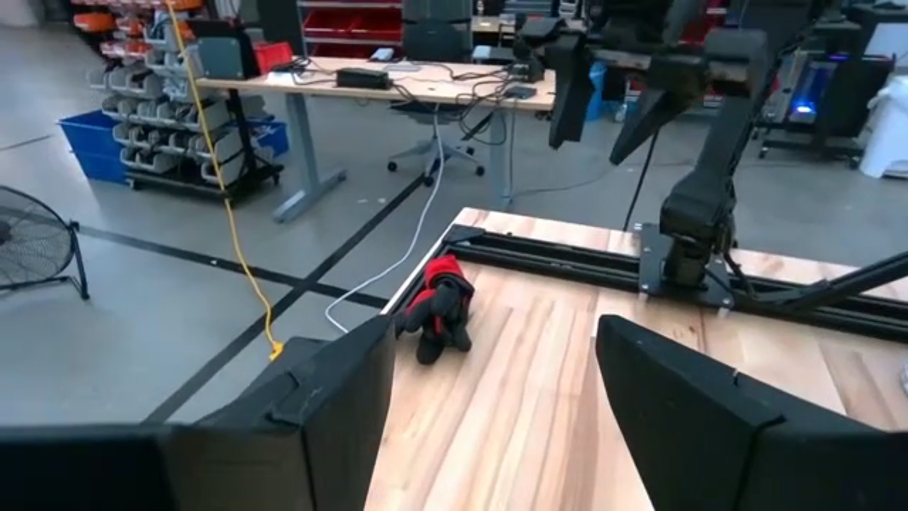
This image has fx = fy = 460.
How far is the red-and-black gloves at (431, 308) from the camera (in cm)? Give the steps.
Real size ≈ 8.3 cm
Endpoints: (404, 307), (467, 311)
Apparent size = sqrt((467 - 404)^2 + (311 - 307)^2) = 63 px
Distance from the camera = focal length * real size / apparent size = 460 * 8.3 / 63 = 60.6 cm
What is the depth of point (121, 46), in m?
2.609
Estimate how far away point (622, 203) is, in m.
2.839
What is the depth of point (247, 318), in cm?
196.1
